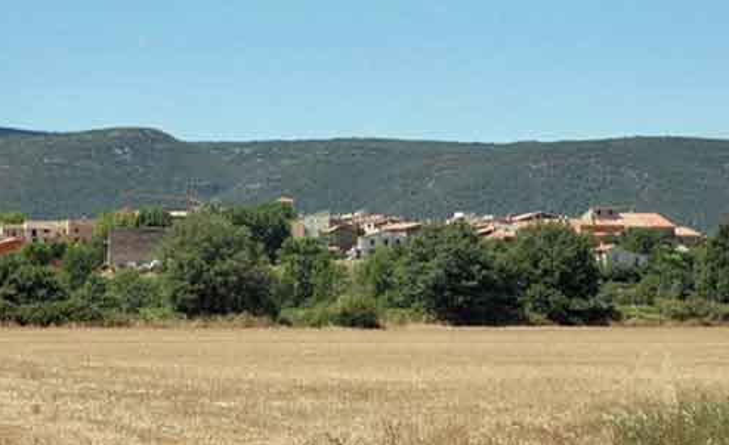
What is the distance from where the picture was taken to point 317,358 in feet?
148

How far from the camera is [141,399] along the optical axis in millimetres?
27223

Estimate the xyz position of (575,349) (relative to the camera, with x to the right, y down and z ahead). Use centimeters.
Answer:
(842, 506, 5341)

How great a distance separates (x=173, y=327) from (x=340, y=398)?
131ft

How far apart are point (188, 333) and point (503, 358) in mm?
21226

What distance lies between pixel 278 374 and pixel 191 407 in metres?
10.8

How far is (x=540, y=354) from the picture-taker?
163 ft

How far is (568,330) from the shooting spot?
236 feet

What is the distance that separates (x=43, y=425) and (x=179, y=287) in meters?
49.1

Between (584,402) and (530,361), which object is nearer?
(584,402)

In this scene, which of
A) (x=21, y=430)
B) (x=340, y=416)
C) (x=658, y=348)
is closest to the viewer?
(x=21, y=430)

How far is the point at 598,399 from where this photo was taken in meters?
27.3

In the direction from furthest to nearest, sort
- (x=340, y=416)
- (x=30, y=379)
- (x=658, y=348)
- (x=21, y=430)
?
(x=658, y=348) > (x=30, y=379) > (x=340, y=416) > (x=21, y=430)

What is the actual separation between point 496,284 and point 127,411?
5437 cm

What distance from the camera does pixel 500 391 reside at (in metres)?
30.5

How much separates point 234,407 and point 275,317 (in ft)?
150

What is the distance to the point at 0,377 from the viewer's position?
32995mm

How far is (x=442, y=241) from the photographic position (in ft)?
259

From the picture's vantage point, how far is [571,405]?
25.9 meters

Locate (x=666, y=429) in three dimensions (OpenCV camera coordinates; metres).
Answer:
(3.44, 2.36, 15.31)

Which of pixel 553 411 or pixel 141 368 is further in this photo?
pixel 141 368

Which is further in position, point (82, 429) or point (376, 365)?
point (376, 365)

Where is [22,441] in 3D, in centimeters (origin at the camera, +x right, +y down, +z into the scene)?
(-474, 304, 1856)
